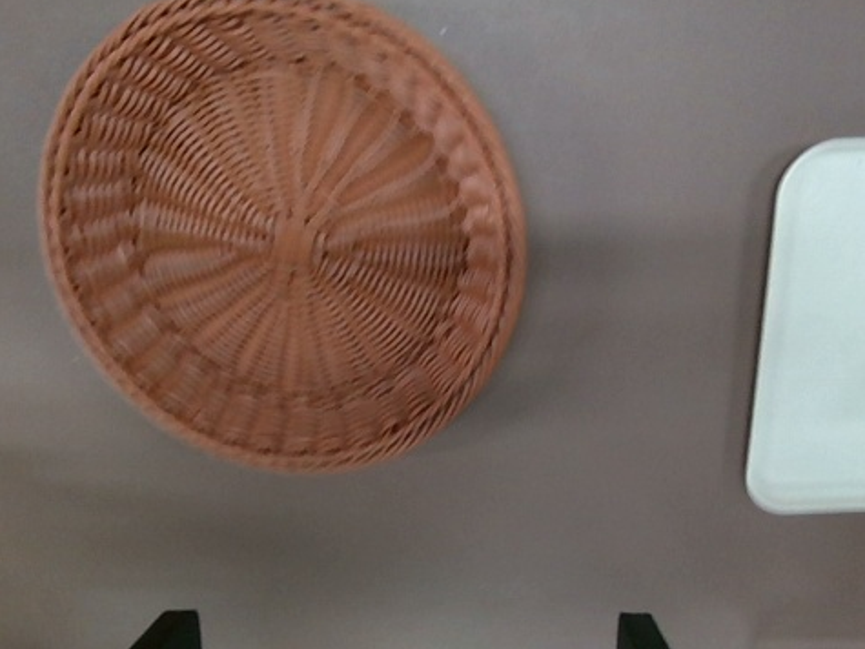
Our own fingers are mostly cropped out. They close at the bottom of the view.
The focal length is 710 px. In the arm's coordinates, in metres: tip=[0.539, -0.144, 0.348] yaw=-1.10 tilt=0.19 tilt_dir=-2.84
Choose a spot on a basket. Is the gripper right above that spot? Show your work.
Basket: at (279, 223)
Spot straight below the gripper: (462, 306)
Error right in the image ~ -0.119 m
Error up in the image ~ 0.051 m
Image right, in the arm's axes = (cos(yaw), sin(yaw)) = (cos(-1.10), sin(-1.10)) = (0.454, -0.891)
Image up, in the arm's axes = (-sin(yaw), cos(yaw)) = (0.891, 0.454)
Move = error right * image right + error up * image up = -0.119 * (0.454, -0.891) + 0.051 * (0.891, 0.454) = (-0.009, 0.129) m
Goal = tip + move = (0.539, -0.144) + (-0.009, 0.129) = (0.530, -0.015) m
Length of the move = sqrt((-0.009)**2 + 0.129**2) = 0.129 m
Lined up (within 0.02 m)? 0.129 >= 0.02, so no
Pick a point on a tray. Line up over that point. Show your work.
Tray: at (862, 312)
Spot straight below the gripper: (462, 306)
Error right in the image ~ 0.274 m
Error up in the image ~ -0.010 m
Image right, in the arm's axes = (cos(yaw), sin(yaw)) = (cos(-1.10), sin(-1.10)) = (0.454, -0.891)
Image up, in the arm's axes = (-sin(yaw), cos(yaw)) = (0.891, 0.454)
Move = error right * image right + error up * image up = 0.274 * (0.454, -0.891) + (-0.010) * (0.891, 0.454) = (0.115, -0.249) m
Goal = tip + move = (0.539, -0.144) + (0.115, -0.249) = (0.654, -0.393) m
Length of the move = sqrt(0.115**2 + (-0.249)**2) = 0.274 m
Lined up before moving (within 0.02 m)? 0.274 >= 0.02, so no
